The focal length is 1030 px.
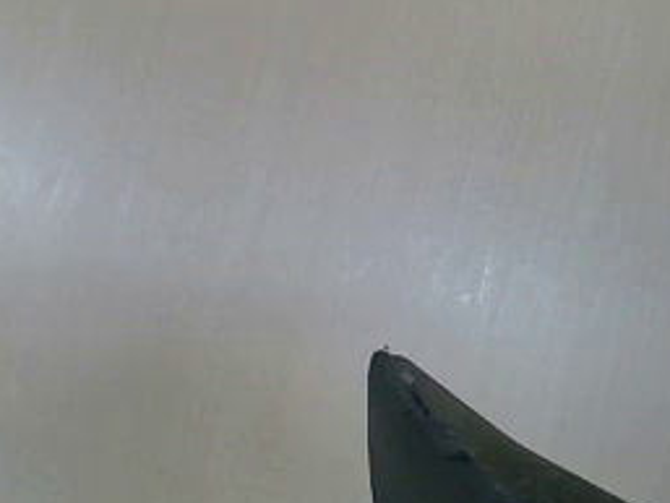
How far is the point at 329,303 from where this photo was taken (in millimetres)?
295

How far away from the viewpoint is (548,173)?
0.986 ft

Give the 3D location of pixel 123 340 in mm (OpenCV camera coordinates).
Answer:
(-61, 26, 292)

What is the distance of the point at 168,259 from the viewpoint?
294mm

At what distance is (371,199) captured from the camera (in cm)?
29.8

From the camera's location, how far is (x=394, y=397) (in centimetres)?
13.0

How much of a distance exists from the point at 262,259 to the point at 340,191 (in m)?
0.030

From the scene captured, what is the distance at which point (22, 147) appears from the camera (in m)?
0.295

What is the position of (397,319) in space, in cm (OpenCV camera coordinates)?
(1.7, 1.9, 29.6)

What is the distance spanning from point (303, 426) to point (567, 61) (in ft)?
0.420

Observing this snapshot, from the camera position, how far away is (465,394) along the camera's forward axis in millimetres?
295

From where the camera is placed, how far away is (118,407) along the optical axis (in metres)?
0.291

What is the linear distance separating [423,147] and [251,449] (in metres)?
0.099

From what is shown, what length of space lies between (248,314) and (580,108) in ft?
0.363

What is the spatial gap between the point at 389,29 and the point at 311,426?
116 millimetres

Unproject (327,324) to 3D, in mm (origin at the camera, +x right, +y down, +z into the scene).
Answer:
(-3, 21, 295)

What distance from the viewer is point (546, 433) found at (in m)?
0.295

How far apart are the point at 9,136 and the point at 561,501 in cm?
23.8
